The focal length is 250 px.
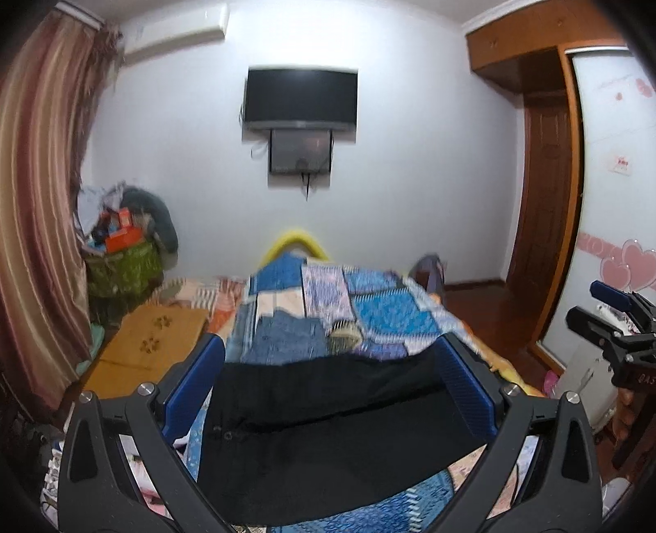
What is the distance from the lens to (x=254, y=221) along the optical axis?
1641 millimetres

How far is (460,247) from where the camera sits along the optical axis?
203.0cm

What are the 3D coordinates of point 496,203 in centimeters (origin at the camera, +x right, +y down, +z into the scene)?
(156.0, -56.9, 194.0)

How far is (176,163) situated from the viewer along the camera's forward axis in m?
1.389

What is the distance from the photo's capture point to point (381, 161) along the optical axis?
164.7 centimetres

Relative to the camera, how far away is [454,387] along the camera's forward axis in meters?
0.089

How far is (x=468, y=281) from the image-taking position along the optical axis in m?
2.189

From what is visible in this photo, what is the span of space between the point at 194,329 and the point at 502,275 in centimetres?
272.7

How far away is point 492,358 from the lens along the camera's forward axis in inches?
23.06

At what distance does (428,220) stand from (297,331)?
155.1 centimetres

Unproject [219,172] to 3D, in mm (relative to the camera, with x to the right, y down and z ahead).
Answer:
(-730, -609, 1481)

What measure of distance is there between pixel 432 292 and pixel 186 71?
2.421 meters

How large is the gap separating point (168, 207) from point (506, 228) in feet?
9.670

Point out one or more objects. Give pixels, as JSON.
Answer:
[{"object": "blue patchwork quilt", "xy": [369, 312]}]

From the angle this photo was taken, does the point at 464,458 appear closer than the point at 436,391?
Yes

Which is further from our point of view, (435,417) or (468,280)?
(468,280)

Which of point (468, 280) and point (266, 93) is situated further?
point (468, 280)

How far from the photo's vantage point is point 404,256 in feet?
6.400
